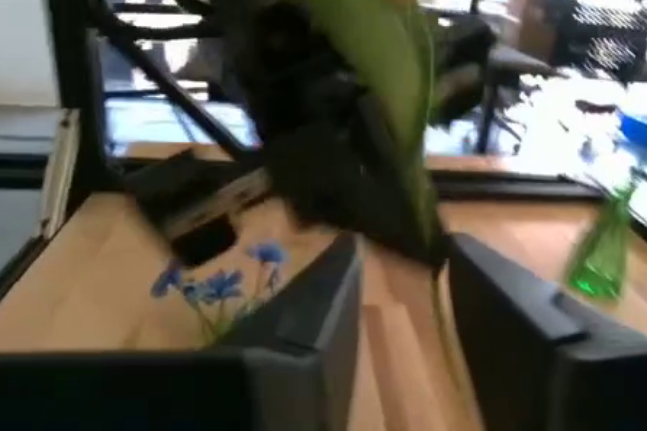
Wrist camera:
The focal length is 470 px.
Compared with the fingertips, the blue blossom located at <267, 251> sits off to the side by twelve centimetres to the left.
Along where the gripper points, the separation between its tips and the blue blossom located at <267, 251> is thirty-six centimetres.
